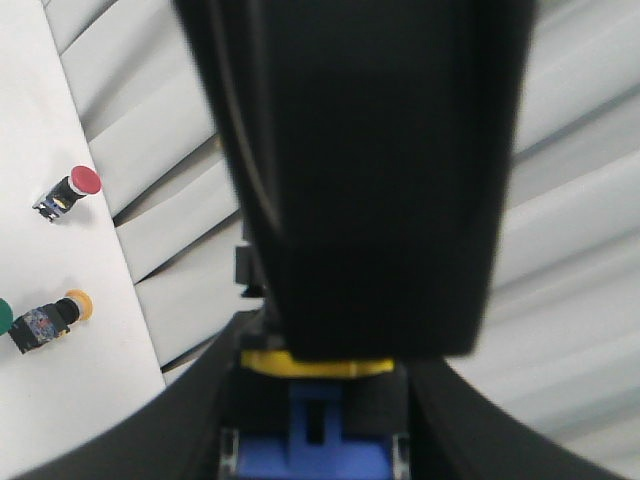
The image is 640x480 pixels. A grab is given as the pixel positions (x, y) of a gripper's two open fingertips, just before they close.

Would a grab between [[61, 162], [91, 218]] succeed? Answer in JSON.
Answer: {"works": true}

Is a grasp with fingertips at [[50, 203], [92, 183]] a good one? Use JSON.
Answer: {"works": true}

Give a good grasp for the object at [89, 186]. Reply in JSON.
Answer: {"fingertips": [[53, 171], [88, 209]]}

